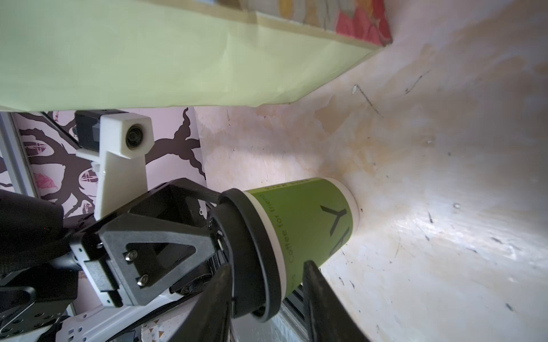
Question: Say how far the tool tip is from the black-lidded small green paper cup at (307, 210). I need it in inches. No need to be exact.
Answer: 2 in

